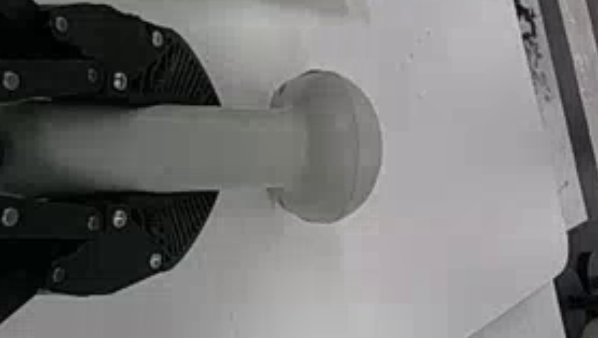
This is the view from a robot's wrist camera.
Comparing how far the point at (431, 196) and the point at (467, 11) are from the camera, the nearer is the point at (431, 196).
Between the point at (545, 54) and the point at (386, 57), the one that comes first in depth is the point at (386, 57).
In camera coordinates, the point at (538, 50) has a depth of 232.0 cm.
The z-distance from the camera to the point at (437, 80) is 36.9 cm.
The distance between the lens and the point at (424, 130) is 34.7 cm.
